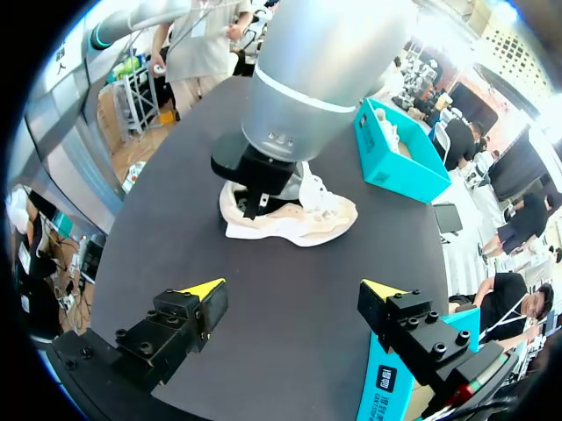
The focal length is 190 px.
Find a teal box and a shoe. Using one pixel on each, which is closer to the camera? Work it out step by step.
Teal box: at (420, 177), depth ≈ 46.1 cm
Shoe: at (309, 221), depth ≈ 34.0 cm
Depths: 34.0 < 46.1
Closer to the camera: shoe
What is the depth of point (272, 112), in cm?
13.0
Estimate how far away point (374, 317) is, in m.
0.082
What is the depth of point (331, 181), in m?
0.493
